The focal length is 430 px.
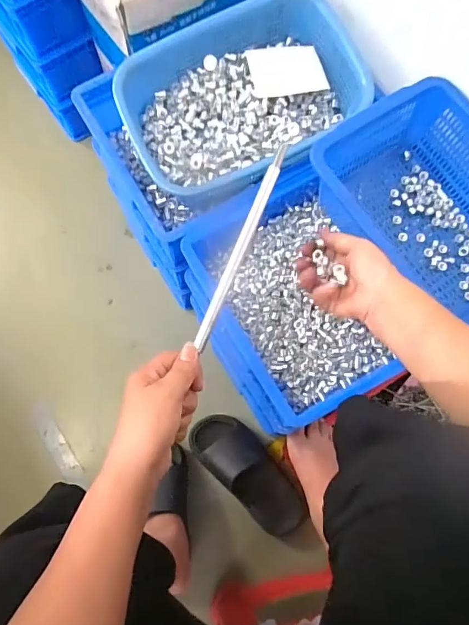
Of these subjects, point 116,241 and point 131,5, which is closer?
point 131,5

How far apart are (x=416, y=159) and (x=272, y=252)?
0.25m

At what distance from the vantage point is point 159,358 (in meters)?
0.39

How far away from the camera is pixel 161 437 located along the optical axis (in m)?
0.34

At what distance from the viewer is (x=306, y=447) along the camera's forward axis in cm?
64.8

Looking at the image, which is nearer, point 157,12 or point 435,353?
point 435,353

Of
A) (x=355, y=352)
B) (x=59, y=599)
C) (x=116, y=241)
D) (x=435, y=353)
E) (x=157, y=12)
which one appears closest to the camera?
(x=59, y=599)

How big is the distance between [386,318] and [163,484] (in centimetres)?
47.5

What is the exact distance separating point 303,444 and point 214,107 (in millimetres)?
542

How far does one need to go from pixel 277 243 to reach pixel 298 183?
0.10 m

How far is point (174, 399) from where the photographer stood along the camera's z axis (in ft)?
1.14

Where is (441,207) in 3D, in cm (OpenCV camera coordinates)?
(29.5, -14.7, 65.1)

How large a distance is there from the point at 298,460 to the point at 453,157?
486 mm

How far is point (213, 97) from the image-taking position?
0.70 metres

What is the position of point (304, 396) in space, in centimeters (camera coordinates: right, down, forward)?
(9.7, 12.1, 59.3)

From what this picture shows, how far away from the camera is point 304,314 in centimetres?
62.0

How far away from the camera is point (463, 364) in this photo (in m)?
0.39

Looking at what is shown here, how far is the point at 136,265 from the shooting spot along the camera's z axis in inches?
37.14

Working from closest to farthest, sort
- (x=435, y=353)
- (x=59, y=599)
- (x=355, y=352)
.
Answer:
(x=59, y=599), (x=435, y=353), (x=355, y=352)

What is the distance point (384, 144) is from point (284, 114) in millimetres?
156

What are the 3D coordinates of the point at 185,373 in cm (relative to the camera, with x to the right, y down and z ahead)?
(-4.4, 5.5, 36.8)

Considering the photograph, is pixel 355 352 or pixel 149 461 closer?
pixel 149 461

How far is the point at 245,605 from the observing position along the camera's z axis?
0.70 m
